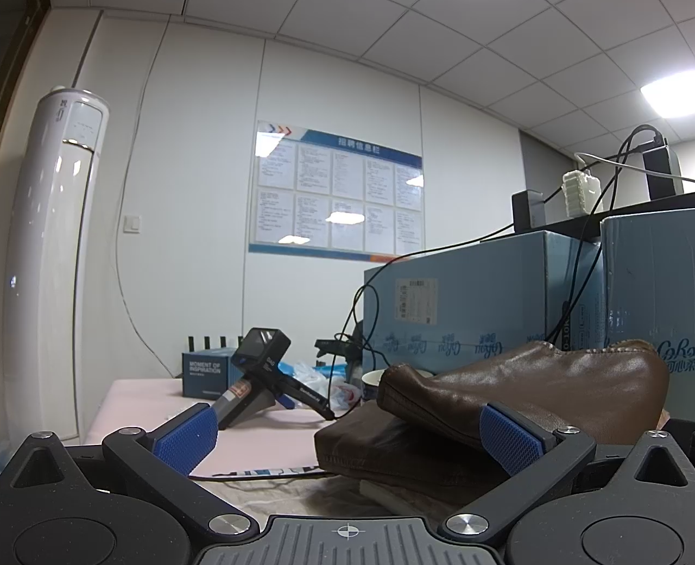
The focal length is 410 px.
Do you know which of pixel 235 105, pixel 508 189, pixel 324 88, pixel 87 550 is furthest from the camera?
pixel 508 189

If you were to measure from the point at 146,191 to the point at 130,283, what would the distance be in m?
0.46

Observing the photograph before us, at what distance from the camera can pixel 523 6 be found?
173.2cm

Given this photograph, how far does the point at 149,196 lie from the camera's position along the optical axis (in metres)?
1.81

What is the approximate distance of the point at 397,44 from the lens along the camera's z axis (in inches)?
88.85

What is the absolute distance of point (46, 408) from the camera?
109.5 cm

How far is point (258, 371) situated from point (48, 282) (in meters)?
1.10

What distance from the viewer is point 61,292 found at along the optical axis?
3.951 ft

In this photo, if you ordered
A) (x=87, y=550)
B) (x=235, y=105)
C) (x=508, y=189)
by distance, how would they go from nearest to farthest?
(x=87, y=550) < (x=235, y=105) < (x=508, y=189)

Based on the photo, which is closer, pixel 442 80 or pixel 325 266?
pixel 325 266

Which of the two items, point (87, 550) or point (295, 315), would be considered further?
point (295, 315)

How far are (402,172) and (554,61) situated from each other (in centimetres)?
135.8

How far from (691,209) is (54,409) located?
1697mm

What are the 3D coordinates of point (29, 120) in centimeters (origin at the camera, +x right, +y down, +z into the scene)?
(-160.2, -85.3, 146.0)

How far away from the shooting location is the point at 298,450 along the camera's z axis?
459 millimetres

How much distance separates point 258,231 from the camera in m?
2.09

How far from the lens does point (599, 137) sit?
3091 millimetres

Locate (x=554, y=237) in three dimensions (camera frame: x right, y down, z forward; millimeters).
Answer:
(235, -54, 420)

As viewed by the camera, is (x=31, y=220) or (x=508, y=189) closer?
(x=31, y=220)

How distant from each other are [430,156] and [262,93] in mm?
1218

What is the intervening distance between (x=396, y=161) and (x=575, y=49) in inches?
58.12

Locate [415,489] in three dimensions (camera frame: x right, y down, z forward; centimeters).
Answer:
(4.5, 13.7, 24.3)

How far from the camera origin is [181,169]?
1897 mm
